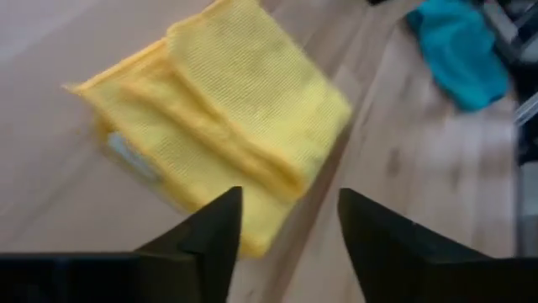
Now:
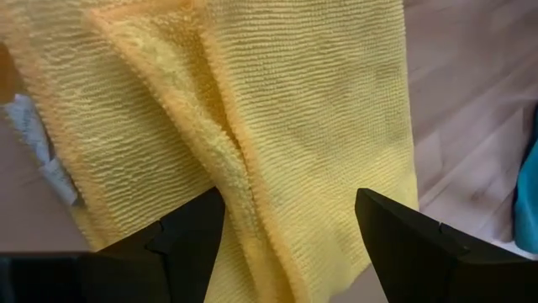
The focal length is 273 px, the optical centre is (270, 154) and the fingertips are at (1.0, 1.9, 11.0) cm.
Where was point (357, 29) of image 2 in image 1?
[247, 33]
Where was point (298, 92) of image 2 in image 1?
[236, 78]
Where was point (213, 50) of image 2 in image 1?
[182, 77]
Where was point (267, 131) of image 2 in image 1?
[230, 105]
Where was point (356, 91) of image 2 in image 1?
[268, 63]
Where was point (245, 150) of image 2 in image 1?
[222, 119]
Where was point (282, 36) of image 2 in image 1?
[211, 55]
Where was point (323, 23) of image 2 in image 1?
[228, 39]
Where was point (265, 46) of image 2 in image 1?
[205, 64]
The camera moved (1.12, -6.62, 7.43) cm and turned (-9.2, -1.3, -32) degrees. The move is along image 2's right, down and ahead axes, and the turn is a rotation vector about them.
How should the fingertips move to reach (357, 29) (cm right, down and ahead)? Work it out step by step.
Same point in image 1: (247, 33)
Lens distortion: small
With the camera's turn undone = (247, 33) rotated by (9.2, 1.3, 32) degrees = (338, -13)
Shift in y = -13 - 29 = -42 px
Pixels from centre = -13 - 154 = -167 px
Depth = (focal length * move down - pixels from centre * move ahead) / shift = (273 * (-6.62) - (-167) * 7.43) / (-42) = (-1807.26 - (-1240.81)) / (-42) = -566.45 / (-42) = 13.5 cm
Right of the camera = (x - centre x) * depth / focal length = (357 - 270) * 13.5 / 273 = 4.3 cm
Down from the camera = (y - centre y) * depth / focal length = (29 - 154) * 13.5 / 273 = -6.2 cm
From the fingertips = (right, down, depth) - fingertips = (4.3, -6.2, 13.5) - (1.0, 1.9, 11.0) = (3.3, -8.1, 2.5) cm
Between the fingers? no
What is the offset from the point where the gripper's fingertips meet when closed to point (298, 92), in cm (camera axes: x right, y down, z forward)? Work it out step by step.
Same point in image 1: (236, 78)
Lens distortion: small
With the camera's turn undone = (236, 78) rotated by (9.2, 1.3, 32) degrees = (301, 25)
Shift in y = 25 - 92 = -67 px
Pixels from centre = 25 - 154 = -129 px
Depth = (focal length * move down - pixels from centre * move ahead) / shift = (273 * (-6.62) - (-129) * 7.43) / (-67) = (-1807.26 - (-958.47)) / (-67) = -848.79 / (-67) = 12.7 cm
Right of the camera = (x - centre x) * depth / focal length = (298 - 270) * 12.7 / 273 = 1.3 cm
Down from the camera = (y - centre y) * depth / focal length = (92 - 154) * 12.7 / 273 = -2.9 cm
From the fingertips = (right, down, depth) - fingertips = (1.3, -2.9, 12.7) - (1.0, 1.9, 11.0) = (0.3, -4.8, 1.7) cm
Between the fingers? no
